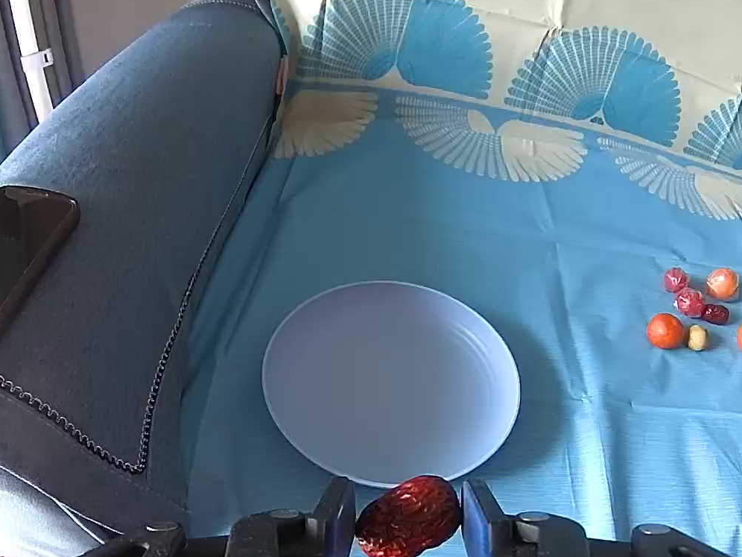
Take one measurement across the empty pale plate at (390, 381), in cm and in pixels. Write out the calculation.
Real size ≈ 20.1 cm
Opposite edges: (264, 400), (516, 366)
Size in pixels = √((516 - 264)² + (400 - 366)²) = 254 px
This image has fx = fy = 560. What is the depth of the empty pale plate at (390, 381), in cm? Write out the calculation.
Distance from the camera = focal length × real size / size in pixels = 560 × 20.1 / 254 = 44.3 cm
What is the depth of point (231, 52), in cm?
54.5
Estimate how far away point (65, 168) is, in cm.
33.2
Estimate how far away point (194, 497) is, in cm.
35.3
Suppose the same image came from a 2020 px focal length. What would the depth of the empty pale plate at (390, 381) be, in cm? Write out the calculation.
Distance from the camera = focal length × real size / size in pixels = 2020 × 20.1 / 254 = 159.9 cm
